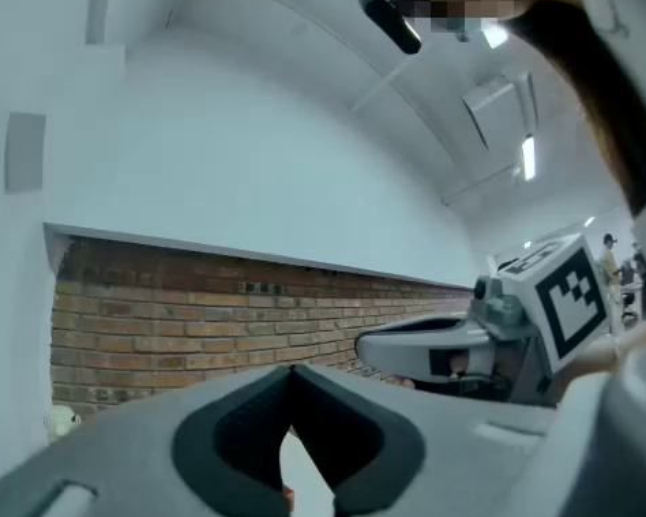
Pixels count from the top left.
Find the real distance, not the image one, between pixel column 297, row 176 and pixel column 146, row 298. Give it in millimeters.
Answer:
Roughly 871 mm
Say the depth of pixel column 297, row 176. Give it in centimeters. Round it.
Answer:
Roughly 102 cm
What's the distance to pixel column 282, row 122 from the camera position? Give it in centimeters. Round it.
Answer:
Roughly 109 cm
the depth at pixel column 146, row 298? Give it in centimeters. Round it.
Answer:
Roughly 55 cm
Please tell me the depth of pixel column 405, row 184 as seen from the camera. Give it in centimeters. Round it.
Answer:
Roughly 214 cm
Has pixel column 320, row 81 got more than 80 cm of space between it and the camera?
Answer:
Yes
